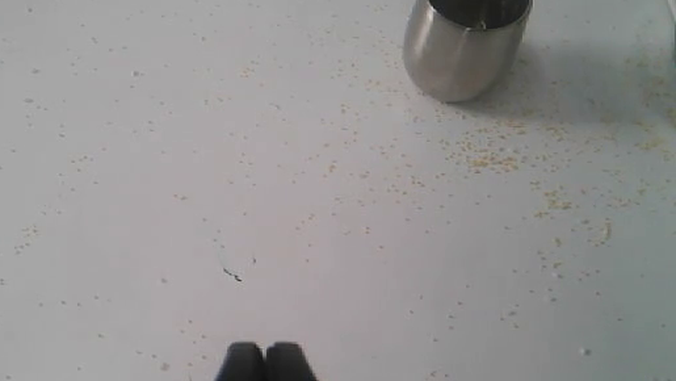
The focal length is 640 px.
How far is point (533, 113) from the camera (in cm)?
45.3
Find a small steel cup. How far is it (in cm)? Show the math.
Position in the image: (464, 33)
Edge pixels: (413, 8), (516, 49)
Size in the image = sqrt((516 - 413)^2 + (49 - 8)^2) = 111 px
Real size: about 6.9 cm
Depth = focal length * real size / size in the image = 640 * 6.9 / 111 = 39.8 cm
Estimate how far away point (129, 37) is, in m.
0.50
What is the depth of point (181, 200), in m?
0.43
